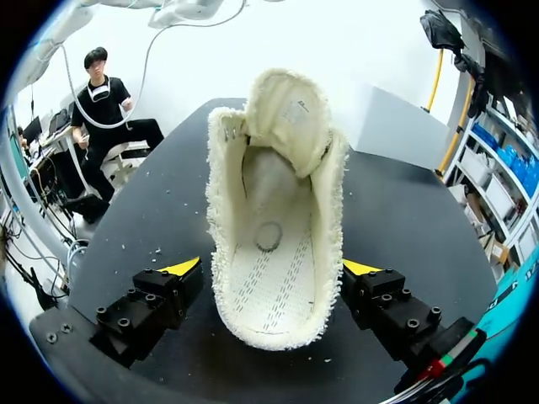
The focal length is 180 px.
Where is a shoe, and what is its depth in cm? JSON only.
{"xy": [274, 210], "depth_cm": 17.0}
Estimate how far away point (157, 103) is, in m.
1.241
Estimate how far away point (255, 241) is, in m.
0.142
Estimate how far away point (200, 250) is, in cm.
14.1
